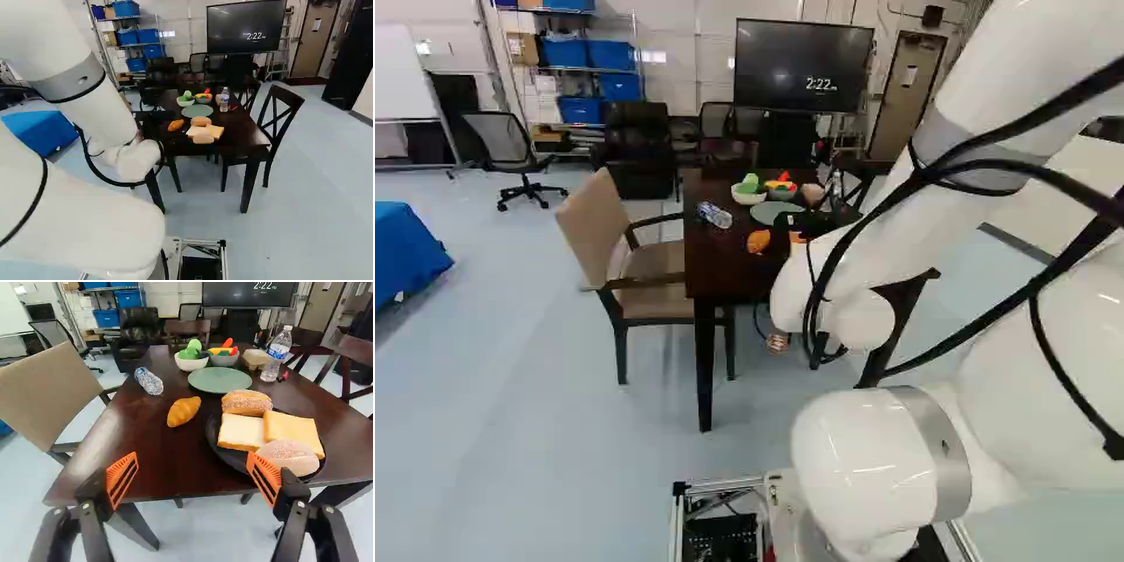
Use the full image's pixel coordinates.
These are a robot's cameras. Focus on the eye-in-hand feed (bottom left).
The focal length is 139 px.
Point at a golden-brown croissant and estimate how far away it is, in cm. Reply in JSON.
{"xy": [183, 411], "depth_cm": 35.6}
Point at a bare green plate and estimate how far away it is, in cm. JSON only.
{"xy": [220, 380], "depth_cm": 56.8}
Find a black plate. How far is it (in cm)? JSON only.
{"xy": [217, 448], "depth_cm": 30.0}
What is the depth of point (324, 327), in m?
3.748
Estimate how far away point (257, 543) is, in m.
0.724
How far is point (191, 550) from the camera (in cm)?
70.3
